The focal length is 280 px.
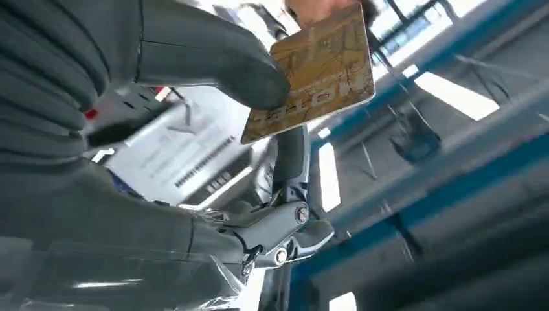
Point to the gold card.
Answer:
[313,71]

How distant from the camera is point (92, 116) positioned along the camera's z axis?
106.4 cm

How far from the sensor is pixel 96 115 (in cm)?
106.0
